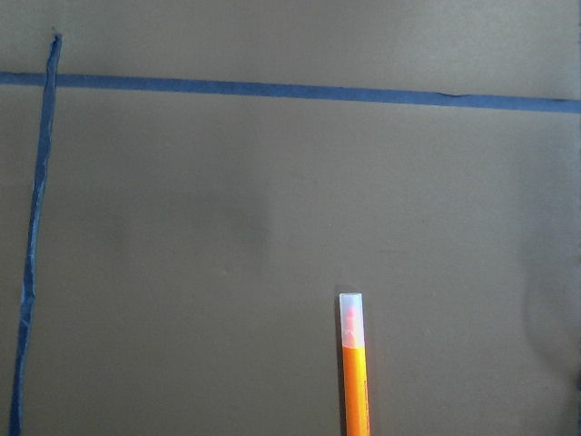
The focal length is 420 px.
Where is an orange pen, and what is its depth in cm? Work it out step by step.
Position in the image: (349, 302)
Edge pixels: (343, 365), (365, 364)
Span in the image = sqrt((365 - 343)**2 + (365 - 364)**2) = 22 px
Physical span ~ 1.5 cm
Depth = focal length * physical span / span in the image = 420 * 1.5 / 22 = 28.6 cm
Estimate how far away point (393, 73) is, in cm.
31.4
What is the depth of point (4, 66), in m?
0.317
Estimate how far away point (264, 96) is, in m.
0.313
